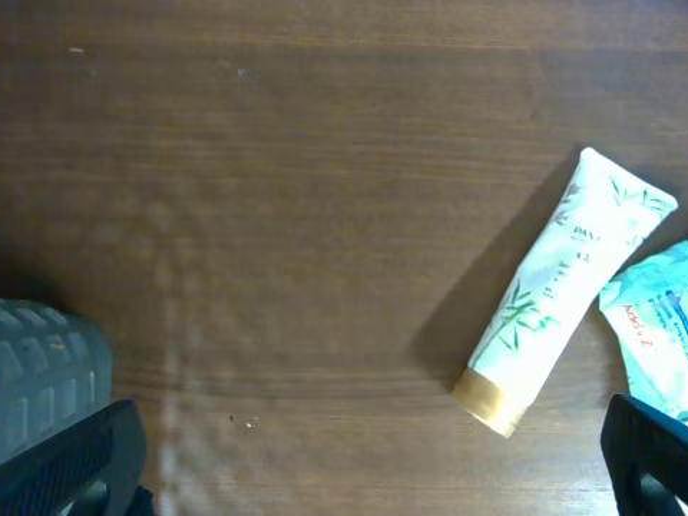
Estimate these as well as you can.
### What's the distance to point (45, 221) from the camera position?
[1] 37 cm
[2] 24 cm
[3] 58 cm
1

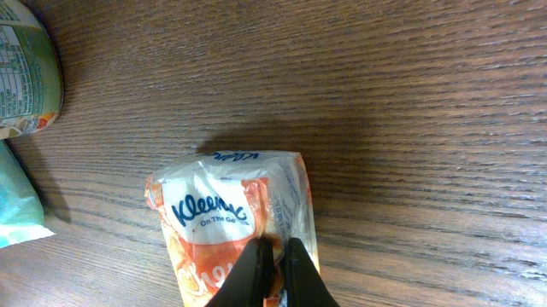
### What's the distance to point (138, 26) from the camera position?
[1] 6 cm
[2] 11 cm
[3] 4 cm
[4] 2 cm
2

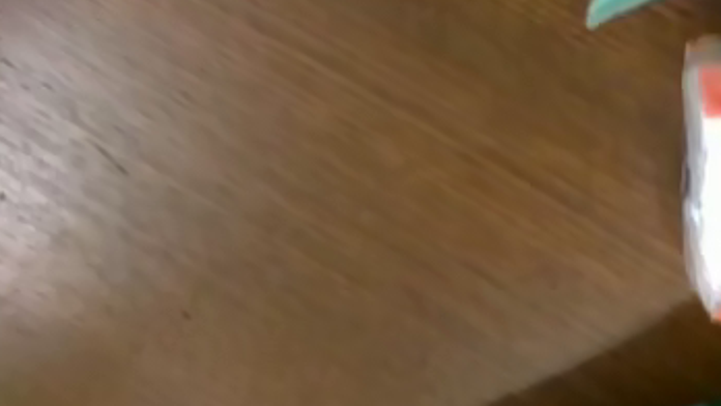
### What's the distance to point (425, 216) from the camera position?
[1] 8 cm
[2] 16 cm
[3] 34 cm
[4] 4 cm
2

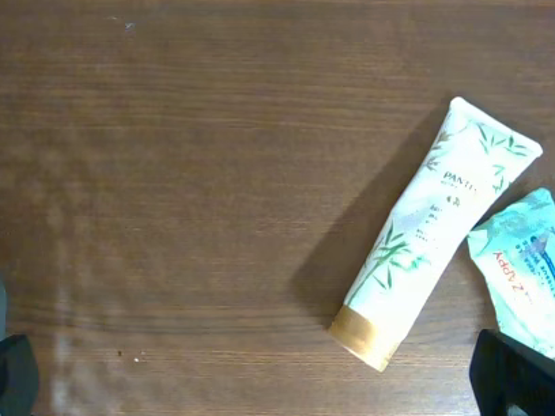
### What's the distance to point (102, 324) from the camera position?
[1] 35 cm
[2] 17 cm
1

